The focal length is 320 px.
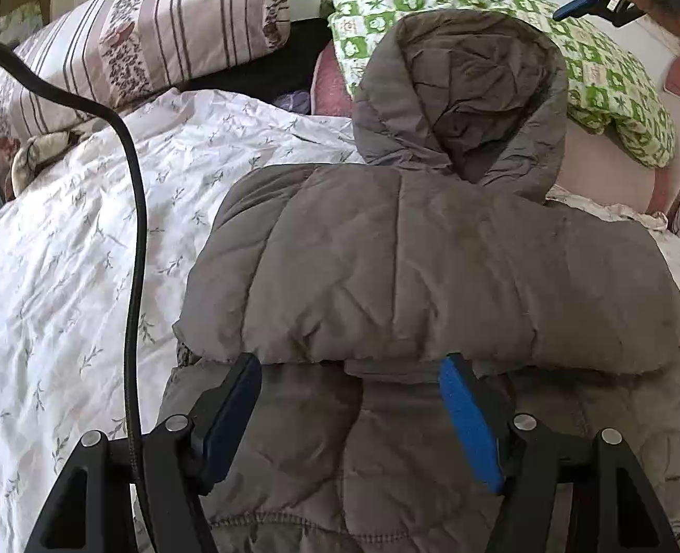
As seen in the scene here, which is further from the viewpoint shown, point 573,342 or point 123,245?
point 123,245

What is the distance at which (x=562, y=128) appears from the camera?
0.991 ft

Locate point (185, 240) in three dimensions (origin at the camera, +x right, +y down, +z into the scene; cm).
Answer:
(-14.2, -3.3, 26.9)

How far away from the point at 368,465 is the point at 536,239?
0.176 metres

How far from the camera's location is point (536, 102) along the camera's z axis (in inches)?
11.79

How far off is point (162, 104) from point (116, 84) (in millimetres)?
94

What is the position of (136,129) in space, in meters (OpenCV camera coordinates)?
(-0.317, -0.226, 0.383)

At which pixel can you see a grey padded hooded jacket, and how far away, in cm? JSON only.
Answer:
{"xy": [432, 281], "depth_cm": 15.5}

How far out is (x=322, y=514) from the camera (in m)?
0.110

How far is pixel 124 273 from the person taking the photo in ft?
0.748

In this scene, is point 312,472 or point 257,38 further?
point 257,38

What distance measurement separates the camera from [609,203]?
0.454m

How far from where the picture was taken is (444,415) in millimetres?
147

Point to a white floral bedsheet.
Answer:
(68,265)

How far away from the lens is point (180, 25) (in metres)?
0.321

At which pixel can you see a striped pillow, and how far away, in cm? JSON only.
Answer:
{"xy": [146, 41], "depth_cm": 31.8}

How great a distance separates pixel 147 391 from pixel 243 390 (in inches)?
4.76

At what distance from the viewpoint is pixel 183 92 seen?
42.7cm

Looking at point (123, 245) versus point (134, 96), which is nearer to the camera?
point (123, 245)

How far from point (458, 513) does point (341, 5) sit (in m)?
0.564

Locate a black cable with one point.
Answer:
[141, 239]
